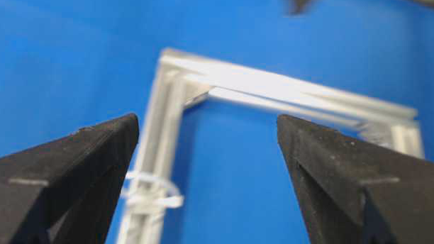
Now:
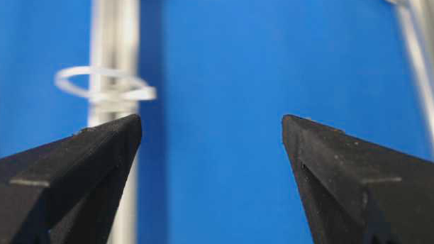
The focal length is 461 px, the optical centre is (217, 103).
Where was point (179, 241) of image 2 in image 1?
out of view
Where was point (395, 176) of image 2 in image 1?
on the gripper
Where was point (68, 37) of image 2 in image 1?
hidden
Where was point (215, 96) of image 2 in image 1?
[232, 211]
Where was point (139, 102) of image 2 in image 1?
[168, 208]
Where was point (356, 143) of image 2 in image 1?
on the gripper
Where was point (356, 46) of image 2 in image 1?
hidden
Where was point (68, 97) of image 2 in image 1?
hidden
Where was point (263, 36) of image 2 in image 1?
[276, 167]
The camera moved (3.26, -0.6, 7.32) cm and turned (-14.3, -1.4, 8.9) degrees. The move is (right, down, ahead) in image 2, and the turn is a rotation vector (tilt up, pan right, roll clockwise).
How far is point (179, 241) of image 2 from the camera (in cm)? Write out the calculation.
In image 1: out of view, so can't triangulate
Estimated depth ≈ 31.4 cm
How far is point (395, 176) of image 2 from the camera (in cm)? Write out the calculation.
In image 1: it moves with the camera, so can't triangulate
Estimated depth ≈ 9.2 cm
